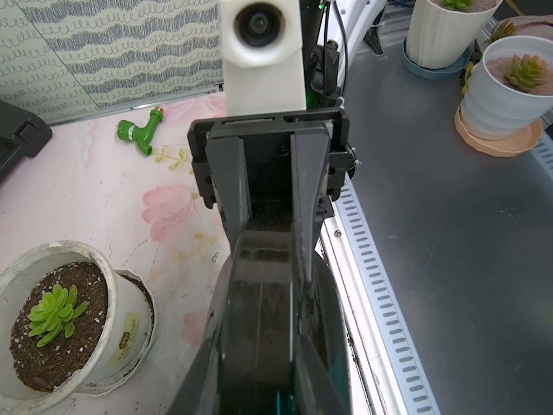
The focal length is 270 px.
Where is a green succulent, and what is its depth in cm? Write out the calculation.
Location: (52, 315)
Opposite edges: (41, 297), (71, 335)
Span in the image = √((71 - 41)² + (335 - 297)²) = 48 px
True span ≈ 5.4 cm
Depth = focal length × true span / span in the image = 270 × 5.4 / 48 = 30.4 cm
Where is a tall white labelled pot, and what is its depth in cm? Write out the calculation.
Location: (499, 108)
Opposite edges: (488, 46), (539, 116)
Span in the image = √((539 - 488)² + (116 - 46)²) = 87 px
True span ≈ 13.8 cm
Depth = focal length × true span / span in the image = 270 × 13.8 / 87 = 42.8 cm
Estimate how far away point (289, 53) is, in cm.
12.5
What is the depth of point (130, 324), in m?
0.360
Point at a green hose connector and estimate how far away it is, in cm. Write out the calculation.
Location: (131, 132)
Opposite edges: (120, 120), (154, 131)
Span in the image = √((154 - 120)² + (131 - 120)²) = 36 px
True span ≈ 7.0 cm
Depth = focal length × true span / span in the image = 270 × 7.0 / 36 = 52.5 cm
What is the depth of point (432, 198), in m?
0.472
